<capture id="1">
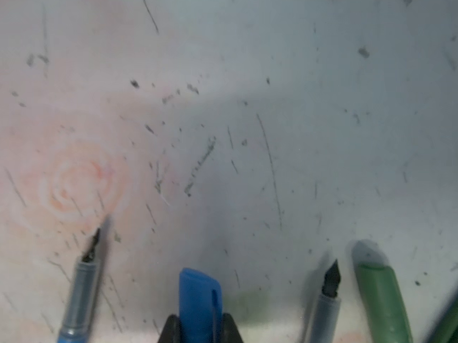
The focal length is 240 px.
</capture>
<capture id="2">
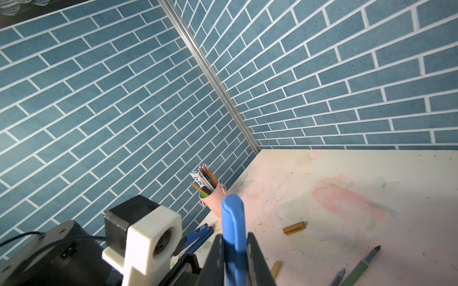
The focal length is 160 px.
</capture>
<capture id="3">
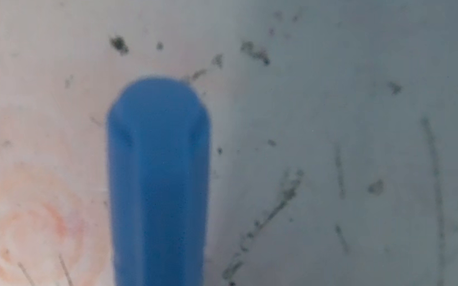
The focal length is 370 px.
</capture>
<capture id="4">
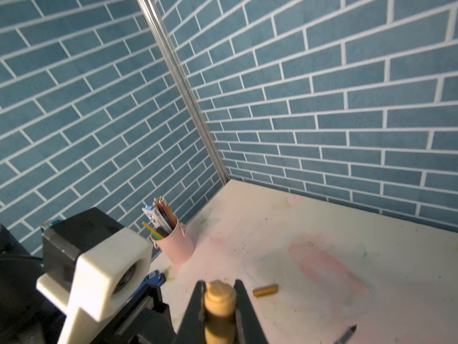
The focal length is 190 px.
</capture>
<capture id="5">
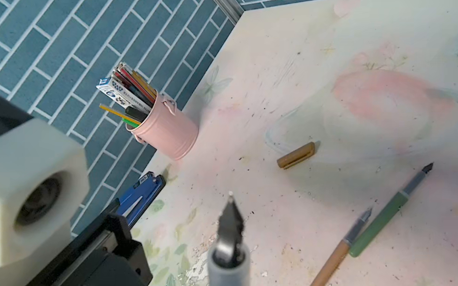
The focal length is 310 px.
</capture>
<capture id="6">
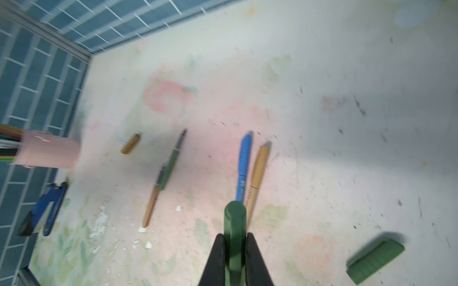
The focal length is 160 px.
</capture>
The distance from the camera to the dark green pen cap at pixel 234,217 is 8.5cm.
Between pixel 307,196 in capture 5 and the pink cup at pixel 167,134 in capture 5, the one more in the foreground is pixel 307,196 in capture 5.
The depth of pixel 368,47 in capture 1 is 12.8cm.
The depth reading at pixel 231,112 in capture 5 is 61.7cm.
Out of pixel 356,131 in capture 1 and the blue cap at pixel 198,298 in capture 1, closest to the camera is the blue cap at pixel 198,298 in capture 1.
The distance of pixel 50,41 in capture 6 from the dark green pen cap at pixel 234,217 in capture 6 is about 85.1cm.
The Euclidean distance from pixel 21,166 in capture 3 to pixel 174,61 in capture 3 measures 4.3cm.
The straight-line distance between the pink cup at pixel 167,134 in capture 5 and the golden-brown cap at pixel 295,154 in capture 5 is 27.0cm.
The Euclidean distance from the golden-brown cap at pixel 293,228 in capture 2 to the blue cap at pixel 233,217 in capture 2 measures 40.0cm.
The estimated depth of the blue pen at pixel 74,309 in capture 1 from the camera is 9.2cm.
